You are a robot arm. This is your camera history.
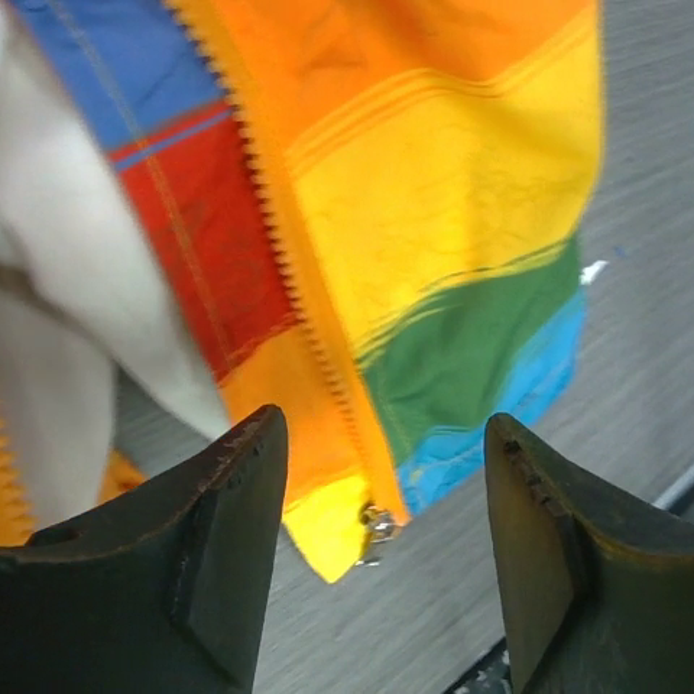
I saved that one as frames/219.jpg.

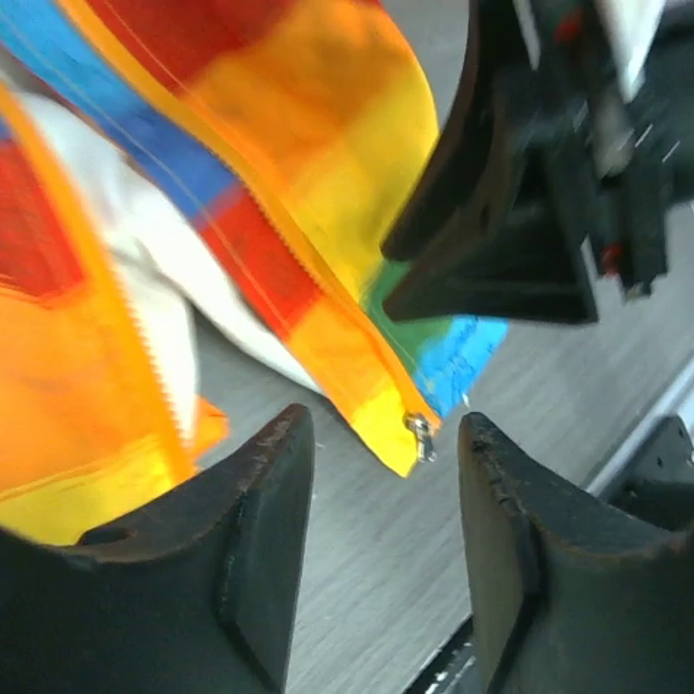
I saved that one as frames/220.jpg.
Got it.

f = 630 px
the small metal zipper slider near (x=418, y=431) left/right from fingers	right by 1.6 centimetres
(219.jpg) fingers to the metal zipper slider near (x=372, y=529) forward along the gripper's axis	1.1 centimetres
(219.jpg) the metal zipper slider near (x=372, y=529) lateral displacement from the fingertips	left by 0.5 centimetres
